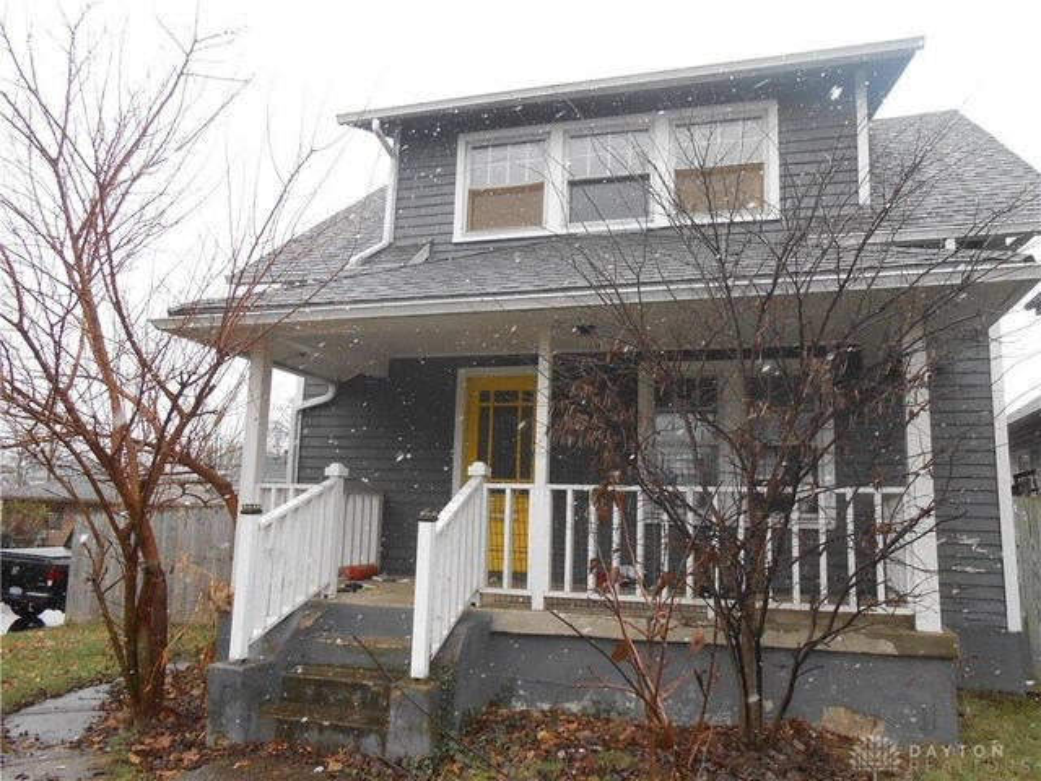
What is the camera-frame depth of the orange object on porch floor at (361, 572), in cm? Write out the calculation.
Edge pixels: (339, 573), (378, 571)
Real size across the line of sight ≈ 37.8 cm
Size in pixels = √((378 − 339)² + (573 − 571)²) = 39 px
Focal length ≈ 720 px
Depth = focal length × real size ÷ size in pixels = 720 × 37.8 ÷ 39 = 697.8 cm
